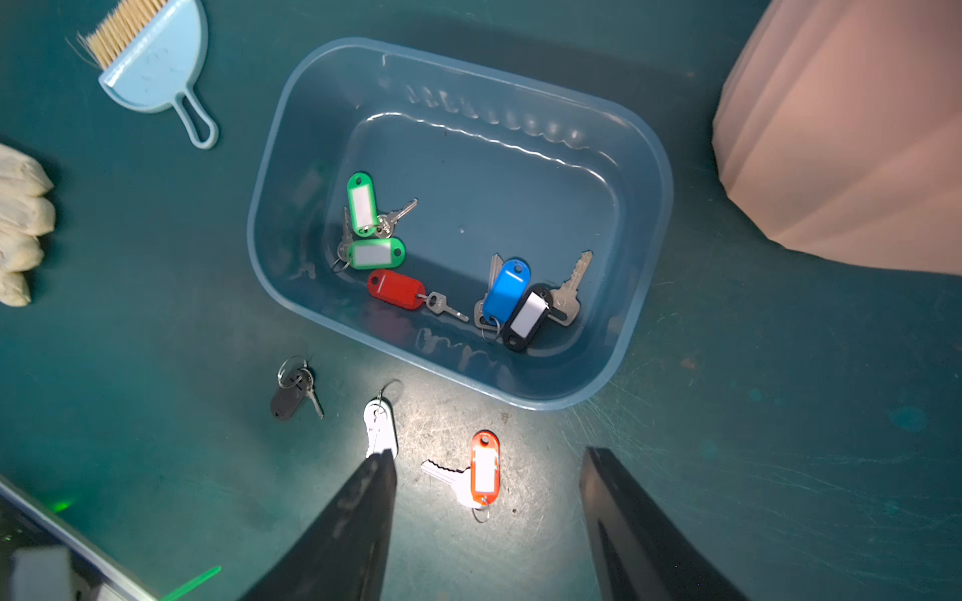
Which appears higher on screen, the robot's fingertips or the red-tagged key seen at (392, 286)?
the red-tagged key seen at (392, 286)
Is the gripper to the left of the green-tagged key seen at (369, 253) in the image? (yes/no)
no
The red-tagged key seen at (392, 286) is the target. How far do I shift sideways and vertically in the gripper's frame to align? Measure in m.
left by 0.074 m, down by 0.028 m
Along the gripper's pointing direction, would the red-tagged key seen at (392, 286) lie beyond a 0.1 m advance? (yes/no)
yes
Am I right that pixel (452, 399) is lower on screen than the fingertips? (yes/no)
no
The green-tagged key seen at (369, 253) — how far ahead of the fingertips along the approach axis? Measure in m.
0.193 m
